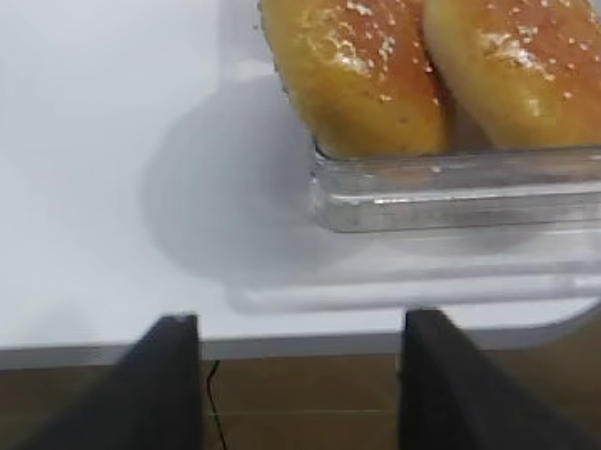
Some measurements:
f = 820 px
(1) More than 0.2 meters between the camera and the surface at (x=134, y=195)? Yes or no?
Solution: Yes
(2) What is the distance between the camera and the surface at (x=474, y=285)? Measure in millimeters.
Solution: 299 millimeters
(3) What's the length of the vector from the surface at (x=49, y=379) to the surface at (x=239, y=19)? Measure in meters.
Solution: 0.976 meters
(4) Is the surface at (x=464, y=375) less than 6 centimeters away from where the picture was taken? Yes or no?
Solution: No
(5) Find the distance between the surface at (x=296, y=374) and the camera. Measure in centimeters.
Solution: 118.7 centimeters
